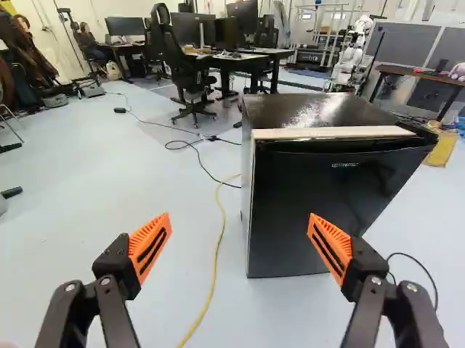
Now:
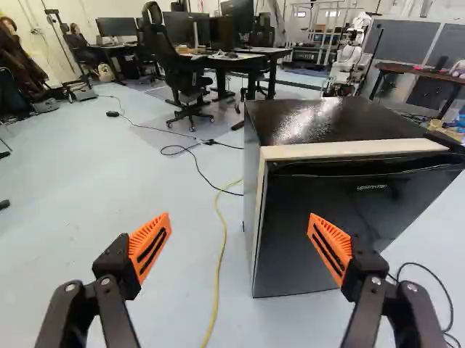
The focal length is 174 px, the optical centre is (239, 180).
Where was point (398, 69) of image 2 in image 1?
[398, 71]
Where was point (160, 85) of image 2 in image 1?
[166, 83]
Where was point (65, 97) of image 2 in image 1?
[74, 93]
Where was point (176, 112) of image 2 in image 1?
[180, 110]
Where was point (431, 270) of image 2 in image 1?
[418, 260]
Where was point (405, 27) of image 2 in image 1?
[406, 30]
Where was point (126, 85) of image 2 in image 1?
[133, 83]
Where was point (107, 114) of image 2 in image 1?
[115, 110]
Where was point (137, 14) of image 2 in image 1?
[146, 14]
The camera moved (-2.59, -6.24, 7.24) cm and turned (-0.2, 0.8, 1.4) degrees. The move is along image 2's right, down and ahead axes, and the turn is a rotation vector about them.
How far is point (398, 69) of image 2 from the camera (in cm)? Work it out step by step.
Same point in image 1: (398, 71)
Lens distortion: too large to triangulate
Estimated depth: about 219.2 cm
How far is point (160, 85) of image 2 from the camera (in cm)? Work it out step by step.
Same point in image 1: (166, 83)
Lens distortion: small
Corrected for the turn = (166, 83) rotated by (0.2, -0.8, -1.4) degrees = (161, 83)
Parallax in y = 83 - 85 = -2 px, too small to triangulate
Estimated depth: about 422.3 cm
